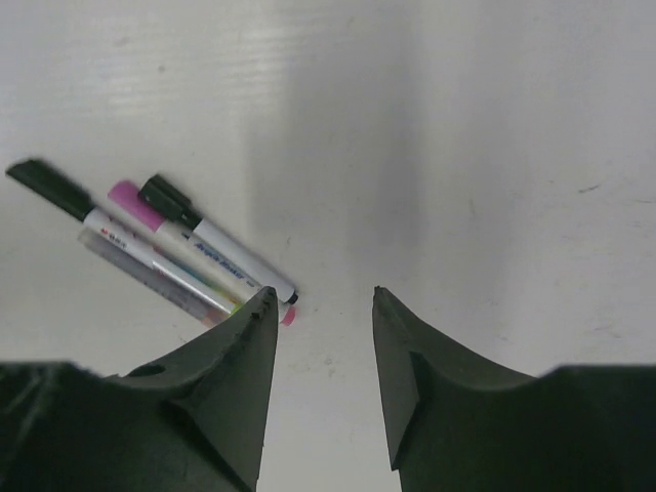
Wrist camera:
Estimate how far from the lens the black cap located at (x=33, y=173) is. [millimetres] roughly 201 millimetres
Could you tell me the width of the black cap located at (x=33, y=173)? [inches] roughly 0.6 inches
